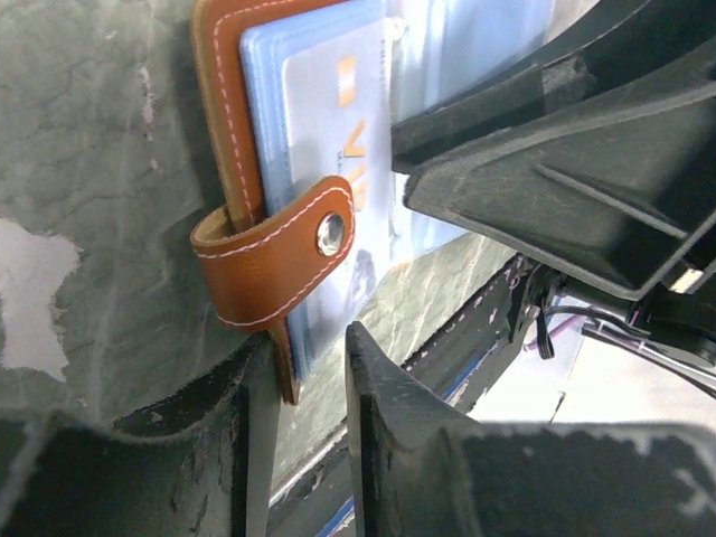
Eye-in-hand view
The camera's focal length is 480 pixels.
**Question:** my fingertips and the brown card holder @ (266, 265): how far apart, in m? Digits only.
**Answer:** 0.054

